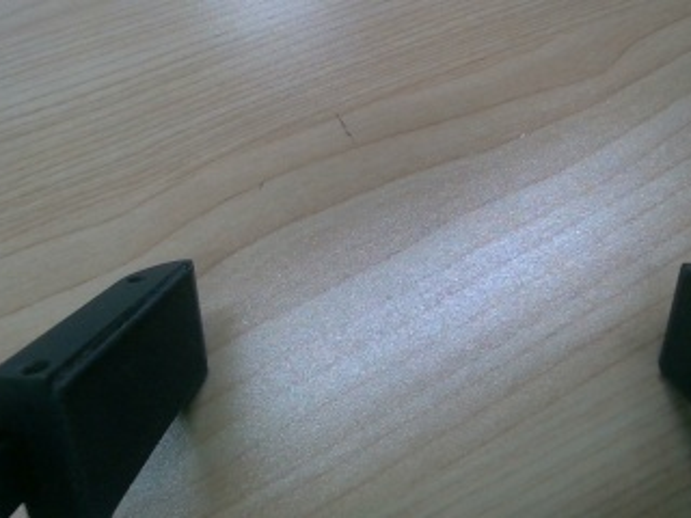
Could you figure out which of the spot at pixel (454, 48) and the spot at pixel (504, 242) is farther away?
spot at pixel (454, 48)
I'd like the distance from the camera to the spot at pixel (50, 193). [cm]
12.8
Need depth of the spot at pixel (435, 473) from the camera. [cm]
9.3
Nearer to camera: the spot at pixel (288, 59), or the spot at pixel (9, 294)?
spot at pixel (9, 294)
